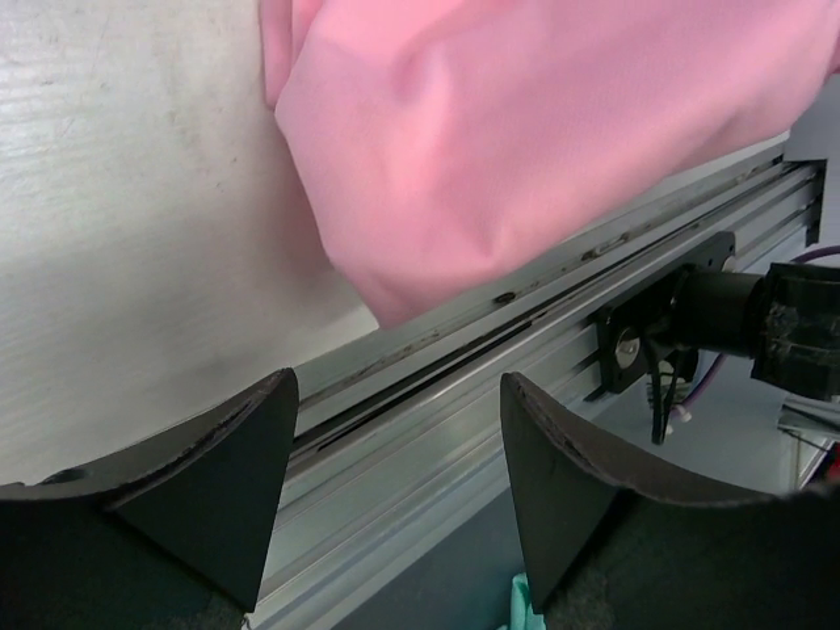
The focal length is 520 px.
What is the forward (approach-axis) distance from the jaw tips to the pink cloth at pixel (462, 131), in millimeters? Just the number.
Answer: 70
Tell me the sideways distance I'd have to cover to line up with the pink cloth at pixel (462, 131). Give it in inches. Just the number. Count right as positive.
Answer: +0.7
